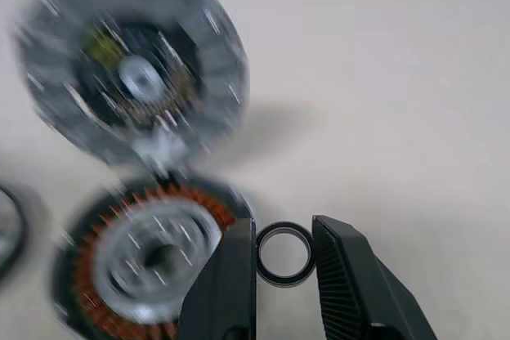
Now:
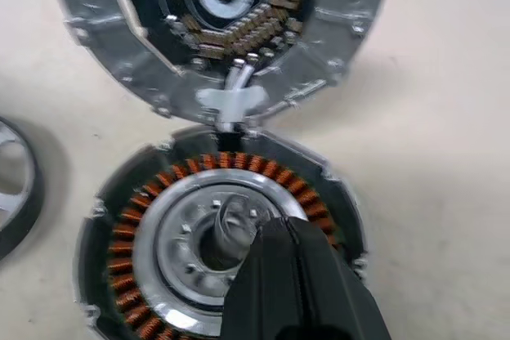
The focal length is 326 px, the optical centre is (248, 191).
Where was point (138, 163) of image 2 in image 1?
[96, 202]
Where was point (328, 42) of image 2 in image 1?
[216, 102]
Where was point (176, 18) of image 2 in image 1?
[110, 99]
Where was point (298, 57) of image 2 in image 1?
[199, 114]
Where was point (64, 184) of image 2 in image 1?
[44, 227]
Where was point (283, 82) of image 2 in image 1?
[193, 132]
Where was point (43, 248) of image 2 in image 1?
[28, 278]
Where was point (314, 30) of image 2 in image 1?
[205, 96]
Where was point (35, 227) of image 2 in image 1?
[22, 263]
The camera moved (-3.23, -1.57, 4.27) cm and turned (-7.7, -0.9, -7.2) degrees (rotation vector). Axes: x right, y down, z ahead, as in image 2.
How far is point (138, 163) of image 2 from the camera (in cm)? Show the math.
Same point in image 1: (96, 202)
Lens distortion: small
Without the rotation = (96, 202) rotated by (7.7, 0.9, 7.2) degrees = (104, 139)
Parallax in x = 104 − 138 = -34 px
Pixels from centre = 104 − 248 = -144 px
Depth = (focal length × move right − pixels from centre × move ahead) ÷ parallax = (326 × (-3.23) − (-144) × 4.27) ÷ (-34) = (-1052.98 − (-614.88)) ÷ (-34) = -438.1 ÷ (-34) = 12.9 cm
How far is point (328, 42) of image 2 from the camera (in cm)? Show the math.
Same point in image 1: (216, 102)
Lens distortion: small
Without the rotation = (216, 102) rotated by (7.7, 0.9, 7.2) degrees = (235, 50)
Parallax in x = 235 − 328 = -93 px
Pixels from centre = 235 − 248 = -13 px
Depth = (focal length × move right − pixels from centre × move ahead) ÷ parallax = (326 × (-3.23) − (-13) × 4.27) ÷ (-93) = (-1052.98 − (-55.51)) ÷ (-93) = -997.47 ÷ (-93) = 10.7 cm
